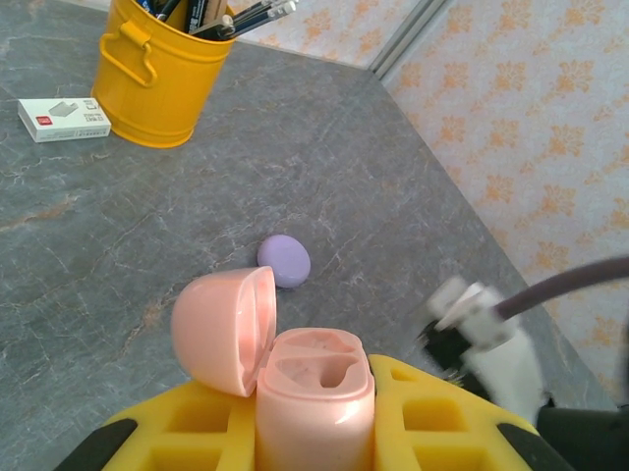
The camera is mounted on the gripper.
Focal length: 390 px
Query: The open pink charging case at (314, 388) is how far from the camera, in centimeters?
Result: Roughly 6.3 centimeters.
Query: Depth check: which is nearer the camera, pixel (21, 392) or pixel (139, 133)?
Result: Pixel (21, 392).
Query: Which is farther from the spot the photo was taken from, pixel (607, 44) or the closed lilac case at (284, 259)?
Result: Pixel (607, 44).
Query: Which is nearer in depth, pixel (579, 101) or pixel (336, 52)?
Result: Pixel (579, 101).
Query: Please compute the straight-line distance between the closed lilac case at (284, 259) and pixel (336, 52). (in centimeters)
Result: Roughly 52.3 centimeters.
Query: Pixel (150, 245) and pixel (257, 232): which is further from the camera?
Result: Pixel (257, 232).
